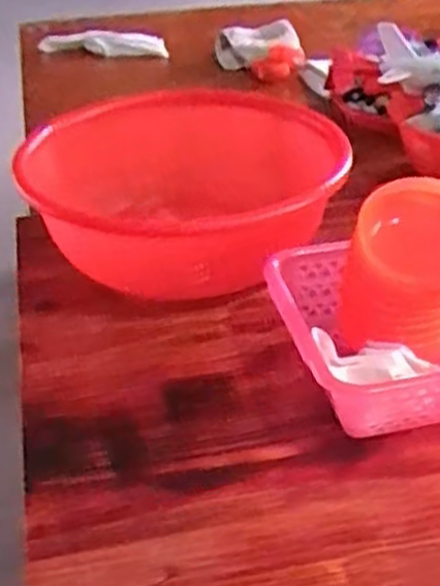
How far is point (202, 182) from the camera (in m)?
0.860
